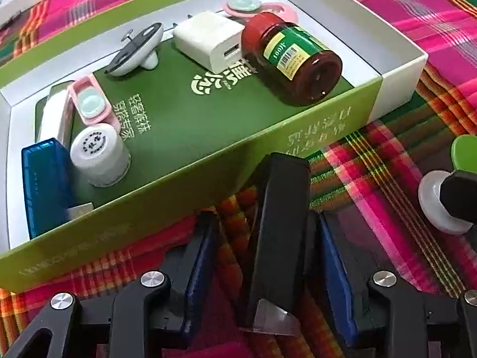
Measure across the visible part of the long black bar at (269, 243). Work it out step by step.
Actual span ≈ 1.9 cm
Edge pixels: (249, 241), (306, 248)
Span in pixels = sqrt((306 - 249)^2 + (248 - 241)^2) = 57 px
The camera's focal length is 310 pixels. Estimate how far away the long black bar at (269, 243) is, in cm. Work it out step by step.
Distance = focal length * actual span / span in pixels = 310 * 1.9 / 57 = 10.3 cm
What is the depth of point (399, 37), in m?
0.151
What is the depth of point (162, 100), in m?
0.171
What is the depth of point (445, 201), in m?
0.100
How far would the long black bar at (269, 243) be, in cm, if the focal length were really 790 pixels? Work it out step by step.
Distance = focal length * actual span / span in pixels = 790 * 1.9 / 57 = 26.3 cm
